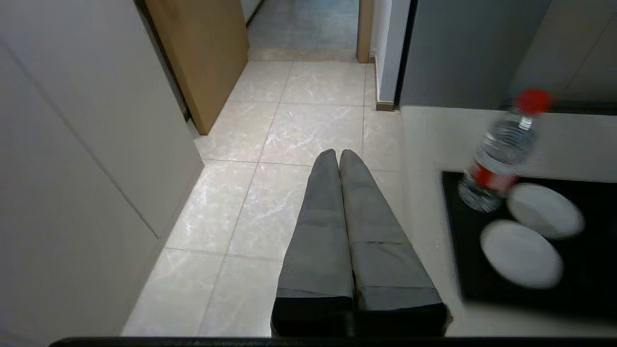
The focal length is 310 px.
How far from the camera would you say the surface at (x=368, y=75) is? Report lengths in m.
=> 2.52
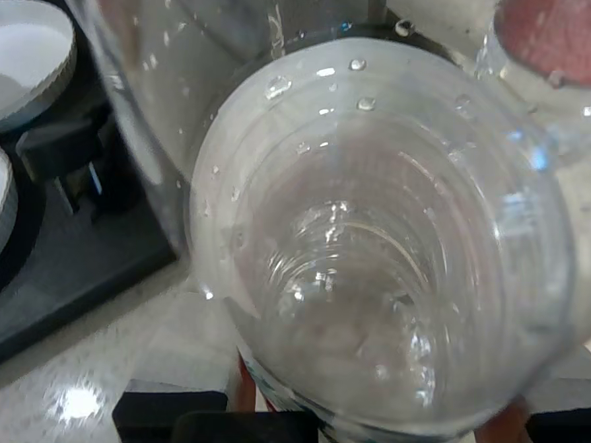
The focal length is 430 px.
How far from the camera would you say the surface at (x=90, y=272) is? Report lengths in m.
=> 0.20
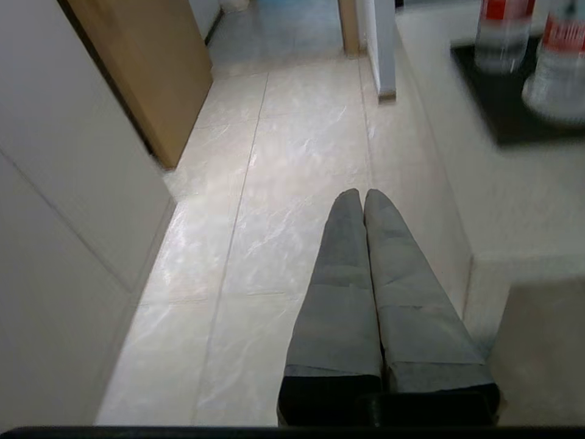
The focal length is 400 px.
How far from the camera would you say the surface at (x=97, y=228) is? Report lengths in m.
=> 1.36
